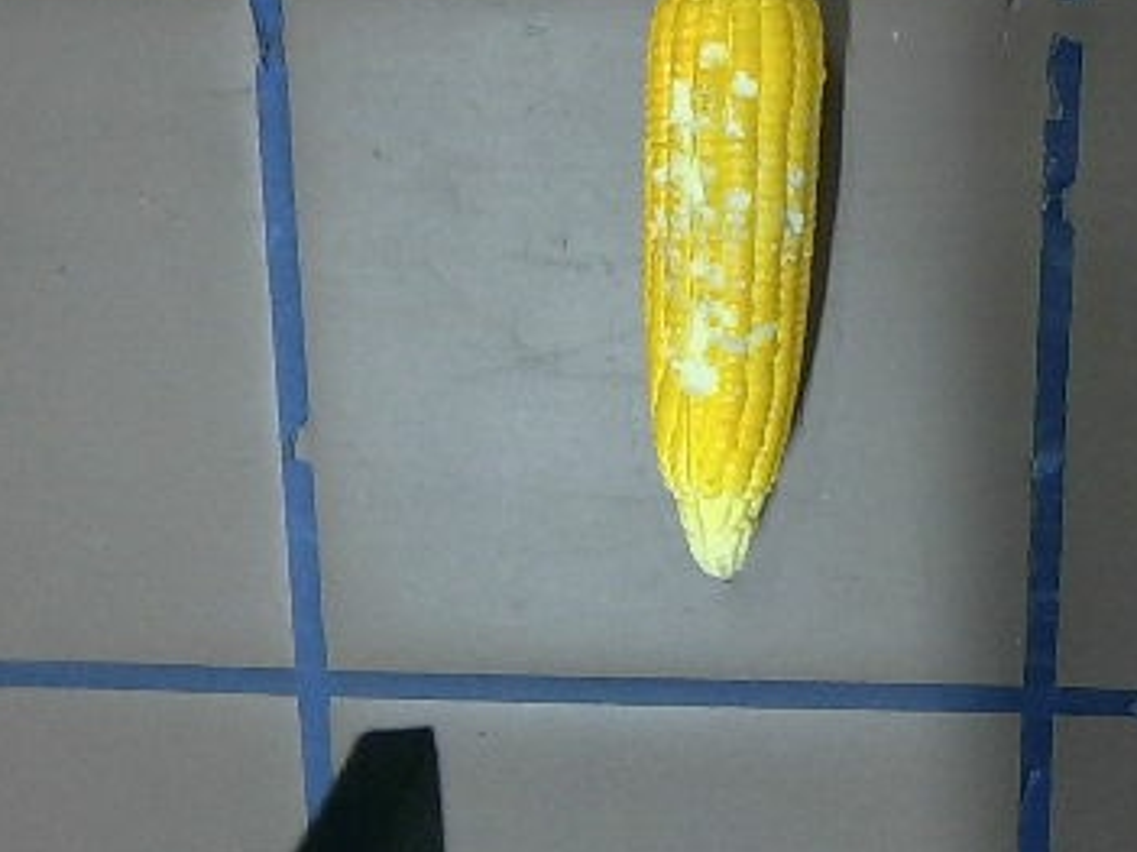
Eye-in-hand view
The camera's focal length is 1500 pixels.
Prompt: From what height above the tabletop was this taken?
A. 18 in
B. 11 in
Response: A. 18 in

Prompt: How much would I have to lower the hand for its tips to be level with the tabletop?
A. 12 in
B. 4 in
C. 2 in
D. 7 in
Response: A. 12 in

